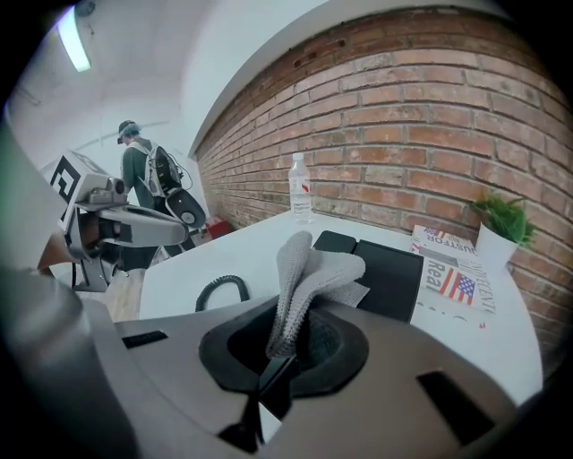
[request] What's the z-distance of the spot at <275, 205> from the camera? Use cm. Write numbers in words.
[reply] Seventy-four centimetres
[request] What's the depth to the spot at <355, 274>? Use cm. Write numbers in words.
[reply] Ten centimetres
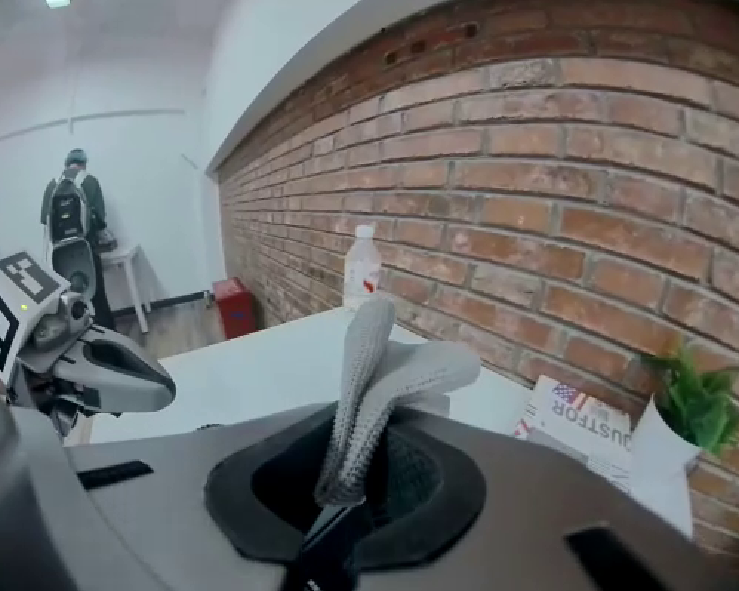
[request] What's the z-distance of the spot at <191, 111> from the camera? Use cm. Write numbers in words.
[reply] One hundred fifty-one centimetres
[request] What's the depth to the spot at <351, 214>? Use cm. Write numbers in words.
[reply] Fifty-eight centimetres
